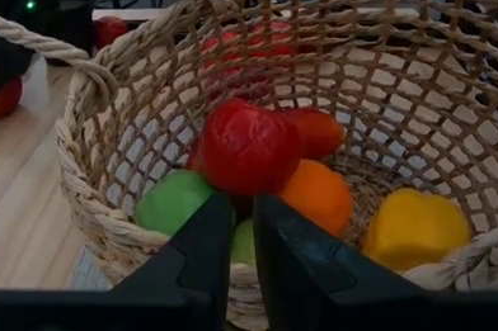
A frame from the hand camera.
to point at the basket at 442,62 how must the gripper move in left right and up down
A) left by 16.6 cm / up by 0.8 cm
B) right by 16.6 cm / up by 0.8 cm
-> B)
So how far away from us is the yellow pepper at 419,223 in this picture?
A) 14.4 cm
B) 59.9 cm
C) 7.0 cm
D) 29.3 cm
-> D)
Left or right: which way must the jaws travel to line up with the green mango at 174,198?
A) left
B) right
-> A)
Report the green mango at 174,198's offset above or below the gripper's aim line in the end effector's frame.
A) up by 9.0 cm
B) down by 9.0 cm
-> B)
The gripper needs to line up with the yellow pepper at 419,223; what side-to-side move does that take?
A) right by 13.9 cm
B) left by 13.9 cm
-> A)
